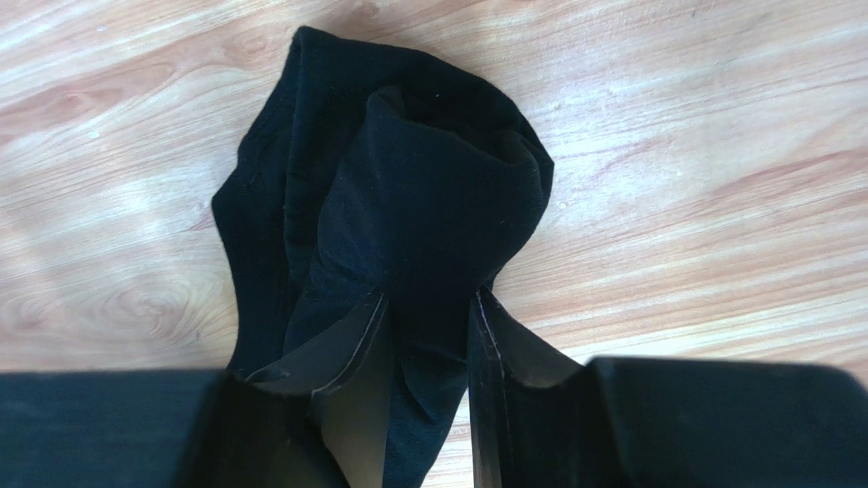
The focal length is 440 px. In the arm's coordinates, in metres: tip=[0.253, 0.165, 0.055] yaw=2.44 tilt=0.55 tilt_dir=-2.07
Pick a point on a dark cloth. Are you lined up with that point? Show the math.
Dark cloth: pixel (408, 236)
Where the gripper would land: (426, 292)
Offset right in the image ≈ -0.005 m
Offset up in the image ≈ 0.022 m
Image right, in the arm's axes = (cos(yaw), sin(yaw)) = (cos(2.44), sin(2.44)) = (-0.764, 0.645)
Image up, in the arm's axes = (-sin(yaw), cos(yaw)) = (-0.645, -0.764)
Move = offset right × image right + offset up × image up = -0.005 × (-0.764, 0.645) + 0.022 × (-0.645, -0.764) = (-0.010, -0.020) m
New position = tip + move = (0.253, 0.165) + (-0.010, -0.020) = (0.243, 0.145) m
Length of the move = √((-0.010)² + (-0.020)²) = 0.022 m
Lined up (within 0.02 m)? 0.022 ≥ 0.02, so no
